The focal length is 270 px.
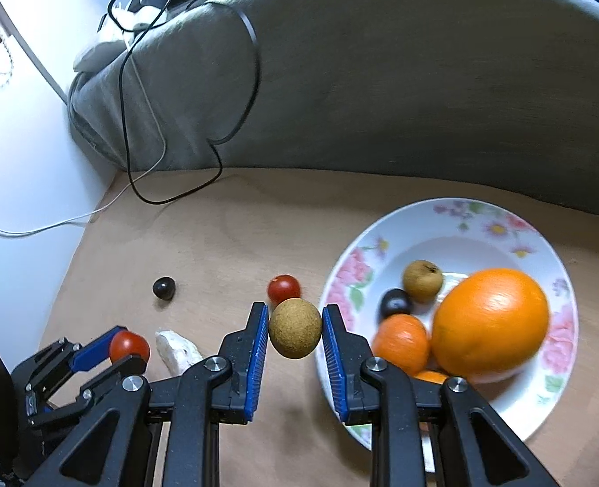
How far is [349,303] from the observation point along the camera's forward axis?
0.173 m

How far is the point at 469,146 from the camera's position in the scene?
17.4cm

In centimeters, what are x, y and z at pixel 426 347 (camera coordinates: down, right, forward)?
(5.6, 7.0, 13.0)

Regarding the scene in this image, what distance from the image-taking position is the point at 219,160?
313 millimetres

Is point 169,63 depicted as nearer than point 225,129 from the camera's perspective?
Yes

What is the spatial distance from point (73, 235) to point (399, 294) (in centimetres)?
49.8

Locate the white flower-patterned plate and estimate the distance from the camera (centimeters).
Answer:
(459, 215), 17.3 centimeters

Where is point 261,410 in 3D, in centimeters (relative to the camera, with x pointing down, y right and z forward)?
(12.1, -2.7, 17.0)

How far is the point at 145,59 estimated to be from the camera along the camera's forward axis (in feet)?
0.627

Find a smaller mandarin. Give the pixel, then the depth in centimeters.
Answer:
(401, 344), 13.2 centimeters

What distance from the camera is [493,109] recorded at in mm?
136

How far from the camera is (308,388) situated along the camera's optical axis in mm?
171

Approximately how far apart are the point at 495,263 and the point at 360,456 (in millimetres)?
159

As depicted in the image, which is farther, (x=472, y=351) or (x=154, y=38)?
(x=154, y=38)

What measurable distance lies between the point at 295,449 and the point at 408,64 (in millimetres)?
267

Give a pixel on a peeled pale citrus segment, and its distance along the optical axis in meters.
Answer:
(178,351), 0.190 meters

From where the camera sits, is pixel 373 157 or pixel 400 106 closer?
pixel 400 106

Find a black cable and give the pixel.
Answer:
(221,162)

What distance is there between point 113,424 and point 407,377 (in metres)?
0.087

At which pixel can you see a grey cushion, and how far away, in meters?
(378, 73), 0.155 meters

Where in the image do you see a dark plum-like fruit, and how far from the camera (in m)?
[396,303], 0.164 m

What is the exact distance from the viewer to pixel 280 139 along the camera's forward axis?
0.822 ft

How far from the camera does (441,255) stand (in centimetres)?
17.7
